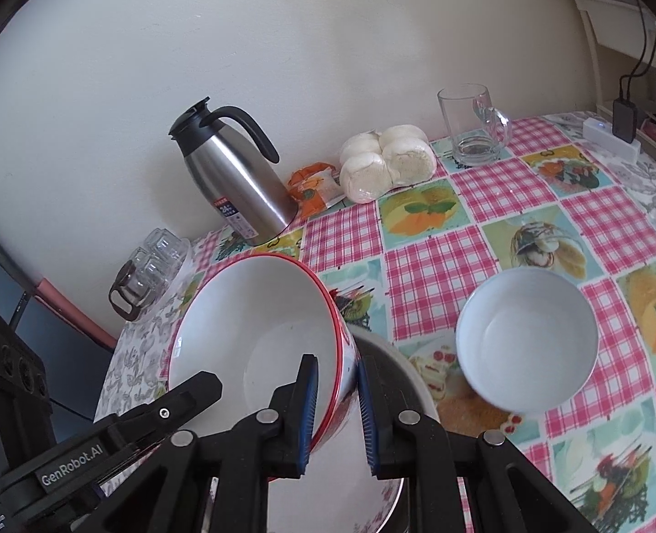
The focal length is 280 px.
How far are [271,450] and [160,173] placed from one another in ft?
2.317

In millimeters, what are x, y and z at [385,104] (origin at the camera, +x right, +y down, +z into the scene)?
(107, -308, 461)

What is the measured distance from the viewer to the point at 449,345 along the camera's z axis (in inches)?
9.02

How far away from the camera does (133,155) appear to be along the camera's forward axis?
0.533 meters

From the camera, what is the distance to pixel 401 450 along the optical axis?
0.211 feet

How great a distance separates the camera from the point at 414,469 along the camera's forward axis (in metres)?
0.056

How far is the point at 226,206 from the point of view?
17.46 inches

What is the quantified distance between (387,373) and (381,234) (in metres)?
0.212

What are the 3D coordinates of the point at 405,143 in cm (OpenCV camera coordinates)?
(10.8, -17.7, 36.1)

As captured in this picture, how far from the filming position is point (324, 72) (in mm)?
425

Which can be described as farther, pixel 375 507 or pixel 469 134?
pixel 469 134

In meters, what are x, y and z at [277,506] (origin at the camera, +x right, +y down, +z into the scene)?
(-0.044, 0.196, 0.166)

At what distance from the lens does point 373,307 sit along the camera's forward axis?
299mm

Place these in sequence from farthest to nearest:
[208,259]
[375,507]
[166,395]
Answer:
[208,259], [375,507], [166,395]

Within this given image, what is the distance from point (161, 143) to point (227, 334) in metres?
0.580

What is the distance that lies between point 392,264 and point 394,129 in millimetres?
226

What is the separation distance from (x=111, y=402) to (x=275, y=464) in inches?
26.67

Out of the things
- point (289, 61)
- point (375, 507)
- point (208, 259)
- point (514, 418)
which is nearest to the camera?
point (375, 507)

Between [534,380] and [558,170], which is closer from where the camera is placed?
[534,380]

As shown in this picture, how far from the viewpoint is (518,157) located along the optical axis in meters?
0.337

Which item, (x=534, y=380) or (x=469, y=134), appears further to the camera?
(x=469, y=134)

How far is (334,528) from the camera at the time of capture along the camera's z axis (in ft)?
0.445

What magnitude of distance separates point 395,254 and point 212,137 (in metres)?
0.329
